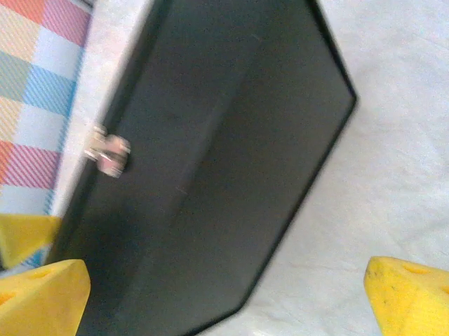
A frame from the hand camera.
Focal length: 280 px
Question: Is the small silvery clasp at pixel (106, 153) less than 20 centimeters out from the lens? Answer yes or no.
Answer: Yes

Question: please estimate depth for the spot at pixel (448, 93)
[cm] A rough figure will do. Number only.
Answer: 22

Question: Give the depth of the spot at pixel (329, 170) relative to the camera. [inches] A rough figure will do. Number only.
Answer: 10

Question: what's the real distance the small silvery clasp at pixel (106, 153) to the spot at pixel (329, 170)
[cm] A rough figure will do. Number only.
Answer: 20

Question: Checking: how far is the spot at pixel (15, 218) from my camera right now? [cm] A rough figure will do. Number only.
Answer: 19

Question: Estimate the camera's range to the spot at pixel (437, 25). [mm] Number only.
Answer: 228

